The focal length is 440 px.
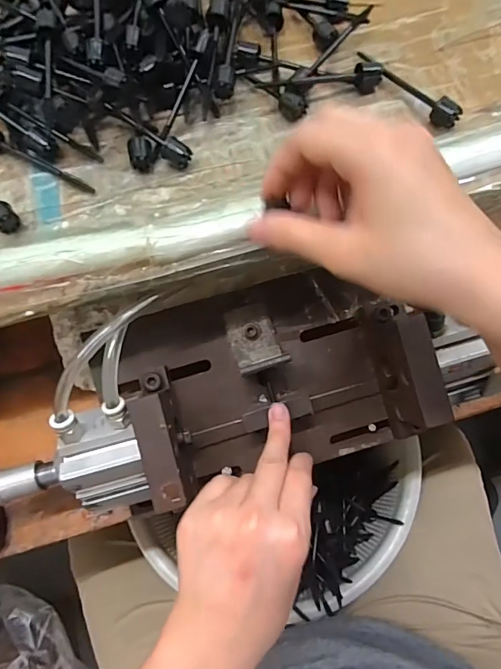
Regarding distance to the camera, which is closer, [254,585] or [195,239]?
[254,585]

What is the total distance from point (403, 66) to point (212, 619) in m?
0.371

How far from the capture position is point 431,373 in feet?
0.898

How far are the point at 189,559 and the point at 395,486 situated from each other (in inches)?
15.00

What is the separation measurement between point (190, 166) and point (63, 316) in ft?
0.511

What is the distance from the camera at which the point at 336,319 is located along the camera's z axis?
0.344m

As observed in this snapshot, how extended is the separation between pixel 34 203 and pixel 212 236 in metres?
0.122

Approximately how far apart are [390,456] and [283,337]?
0.304 m

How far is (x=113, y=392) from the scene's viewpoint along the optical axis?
26.9 cm

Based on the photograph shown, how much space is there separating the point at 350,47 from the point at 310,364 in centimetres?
23.3

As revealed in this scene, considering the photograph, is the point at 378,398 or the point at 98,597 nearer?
the point at 378,398

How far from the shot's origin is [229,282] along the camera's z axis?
1.181 feet

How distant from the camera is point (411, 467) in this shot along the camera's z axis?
52.1 cm

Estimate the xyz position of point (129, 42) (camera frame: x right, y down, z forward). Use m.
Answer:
(-0.077, -0.184, 0.286)

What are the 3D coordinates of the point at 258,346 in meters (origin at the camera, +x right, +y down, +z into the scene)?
(0.006, 0.009, 0.335)

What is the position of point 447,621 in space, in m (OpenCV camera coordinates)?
(0.199, 0.290, 0.427)

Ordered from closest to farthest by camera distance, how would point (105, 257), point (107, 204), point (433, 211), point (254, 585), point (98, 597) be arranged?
point (433, 211)
point (254, 585)
point (105, 257)
point (107, 204)
point (98, 597)

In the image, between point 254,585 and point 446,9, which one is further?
point 446,9

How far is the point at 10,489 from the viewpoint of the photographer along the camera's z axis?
0.293 m

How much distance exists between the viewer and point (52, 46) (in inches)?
11.37

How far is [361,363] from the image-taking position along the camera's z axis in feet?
1.128

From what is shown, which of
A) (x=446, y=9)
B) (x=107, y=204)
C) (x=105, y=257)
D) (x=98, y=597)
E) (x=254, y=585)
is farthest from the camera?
(x=98, y=597)

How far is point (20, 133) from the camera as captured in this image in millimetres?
292
